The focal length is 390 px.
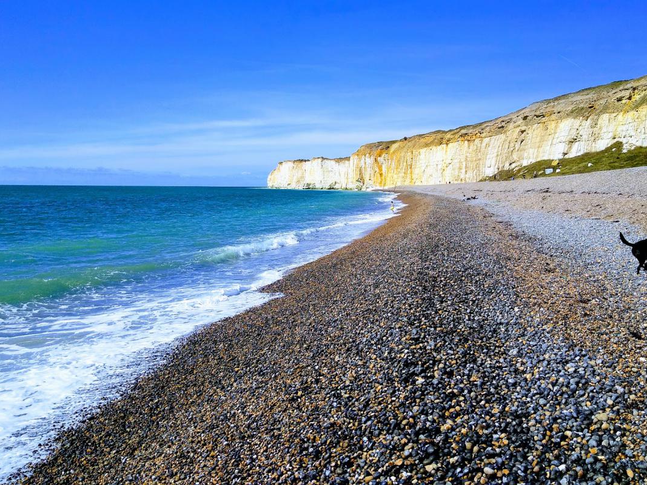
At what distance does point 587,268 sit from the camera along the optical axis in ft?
37.5

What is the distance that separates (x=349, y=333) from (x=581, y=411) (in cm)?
453

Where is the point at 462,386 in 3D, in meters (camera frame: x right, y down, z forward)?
(2.04, 2.10, 5.56)

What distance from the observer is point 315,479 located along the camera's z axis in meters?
4.51

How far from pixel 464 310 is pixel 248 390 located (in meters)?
4.84

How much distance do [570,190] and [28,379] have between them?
39.9 m

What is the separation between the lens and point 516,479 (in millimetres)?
3918

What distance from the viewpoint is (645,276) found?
10.1m

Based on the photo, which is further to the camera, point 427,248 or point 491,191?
point 491,191

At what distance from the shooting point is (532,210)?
2902 cm

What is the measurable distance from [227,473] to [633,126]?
70.2 m

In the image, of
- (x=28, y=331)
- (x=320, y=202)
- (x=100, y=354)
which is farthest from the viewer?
(x=320, y=202)

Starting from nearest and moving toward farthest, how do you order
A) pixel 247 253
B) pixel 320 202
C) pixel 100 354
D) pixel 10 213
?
pixel 100 354 → pixel 247 253 → pixel 10 213 → pixel 320 202

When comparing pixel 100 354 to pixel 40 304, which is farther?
pixel 40 304

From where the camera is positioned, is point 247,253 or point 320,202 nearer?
point 247,253

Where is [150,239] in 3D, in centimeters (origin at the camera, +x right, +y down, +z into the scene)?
(-1227, -18, 2842)

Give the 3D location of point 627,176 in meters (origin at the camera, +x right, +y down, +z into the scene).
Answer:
(26.41, -5.74, 32.26)

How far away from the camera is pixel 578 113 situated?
64363 millimetres

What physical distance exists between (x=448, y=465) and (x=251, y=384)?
13.3 feet

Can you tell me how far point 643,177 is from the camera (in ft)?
96.3

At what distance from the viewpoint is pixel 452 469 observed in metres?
4.18

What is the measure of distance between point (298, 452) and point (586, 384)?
13.3 feet

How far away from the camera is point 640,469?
3776mm
